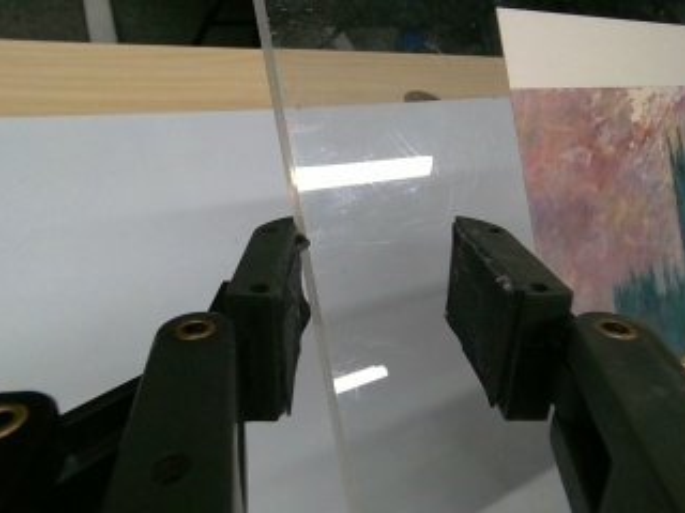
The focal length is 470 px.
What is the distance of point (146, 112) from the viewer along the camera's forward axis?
31.1cm

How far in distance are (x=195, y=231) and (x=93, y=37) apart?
1239 millimetres

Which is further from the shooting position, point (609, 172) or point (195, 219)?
point (195, 219)

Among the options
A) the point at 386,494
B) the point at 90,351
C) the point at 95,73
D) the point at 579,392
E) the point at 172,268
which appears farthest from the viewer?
the point at 95,73

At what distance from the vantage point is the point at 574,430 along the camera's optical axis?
7.1 cm

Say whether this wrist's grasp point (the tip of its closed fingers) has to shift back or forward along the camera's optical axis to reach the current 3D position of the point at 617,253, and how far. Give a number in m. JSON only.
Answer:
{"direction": "forward", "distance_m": 0.044}

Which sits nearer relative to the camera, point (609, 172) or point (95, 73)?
point (609, 172)

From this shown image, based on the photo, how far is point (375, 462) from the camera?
114 mm

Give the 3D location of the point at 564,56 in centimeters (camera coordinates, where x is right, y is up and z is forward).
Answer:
(6.9, 6.3, 14.4)

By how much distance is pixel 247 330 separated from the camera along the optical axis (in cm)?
7.8

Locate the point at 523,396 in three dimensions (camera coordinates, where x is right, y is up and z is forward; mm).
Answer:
(32, -25, 81)

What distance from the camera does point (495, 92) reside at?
0.132 meters

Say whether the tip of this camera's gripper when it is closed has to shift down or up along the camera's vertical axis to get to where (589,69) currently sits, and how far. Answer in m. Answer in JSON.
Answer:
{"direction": "up", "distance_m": 0.057}

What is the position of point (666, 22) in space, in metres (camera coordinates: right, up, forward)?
(0.117, 0.085, 0.166)

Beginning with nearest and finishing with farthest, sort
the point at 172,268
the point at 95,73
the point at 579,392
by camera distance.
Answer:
the point at 579,392, the point at 172,268, the point at 95,73

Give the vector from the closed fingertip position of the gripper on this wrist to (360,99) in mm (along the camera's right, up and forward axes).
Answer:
(-1, 36, 12)

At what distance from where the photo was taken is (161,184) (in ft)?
0.907

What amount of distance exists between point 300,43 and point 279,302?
6.9cm

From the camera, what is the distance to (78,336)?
0.215 m

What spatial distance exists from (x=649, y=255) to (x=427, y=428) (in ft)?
0.332

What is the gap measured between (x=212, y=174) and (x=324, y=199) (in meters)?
0.194

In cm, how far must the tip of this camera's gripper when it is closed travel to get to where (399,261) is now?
2.0

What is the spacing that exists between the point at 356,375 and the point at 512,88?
9.3cm

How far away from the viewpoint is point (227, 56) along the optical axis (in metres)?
0.378

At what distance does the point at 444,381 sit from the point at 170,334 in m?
0.082

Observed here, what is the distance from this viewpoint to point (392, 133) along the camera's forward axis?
123 millimetres

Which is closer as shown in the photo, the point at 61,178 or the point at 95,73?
the point at 61,178
